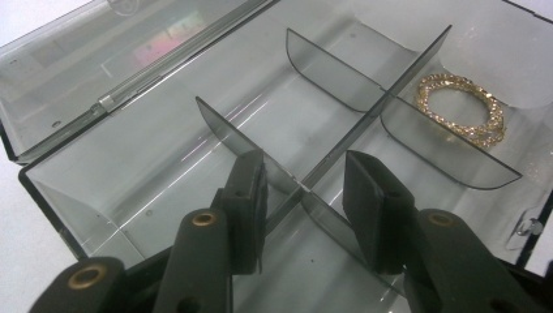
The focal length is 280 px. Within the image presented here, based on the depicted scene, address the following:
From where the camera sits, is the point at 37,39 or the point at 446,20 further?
the point at 37,39

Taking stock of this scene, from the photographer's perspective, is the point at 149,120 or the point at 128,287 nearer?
the point at 128,287

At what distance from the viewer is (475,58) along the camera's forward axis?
0.494 feet

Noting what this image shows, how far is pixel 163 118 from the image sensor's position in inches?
5.73

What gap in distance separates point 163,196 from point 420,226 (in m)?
0.10

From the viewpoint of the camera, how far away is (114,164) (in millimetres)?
133

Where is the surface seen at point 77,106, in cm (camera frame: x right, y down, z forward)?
(-10.7, -2.7, 15.0)

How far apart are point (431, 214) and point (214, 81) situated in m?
0.13

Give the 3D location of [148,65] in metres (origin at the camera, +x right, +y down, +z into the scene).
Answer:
(-0.075, -0.053, 0.164)

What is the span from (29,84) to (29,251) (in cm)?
9.6

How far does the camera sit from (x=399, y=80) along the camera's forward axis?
0.425 feet

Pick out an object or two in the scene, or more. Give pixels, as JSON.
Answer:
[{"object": "clear compartment box", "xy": [157, 50]}]

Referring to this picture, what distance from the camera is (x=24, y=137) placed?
14.1cm

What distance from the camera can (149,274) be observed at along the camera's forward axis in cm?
6.0

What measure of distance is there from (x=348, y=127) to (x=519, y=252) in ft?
0.29

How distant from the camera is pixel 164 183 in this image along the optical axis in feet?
0.42

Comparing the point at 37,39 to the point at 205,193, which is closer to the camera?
the point at 205,193

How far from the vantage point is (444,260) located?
0.169 ft
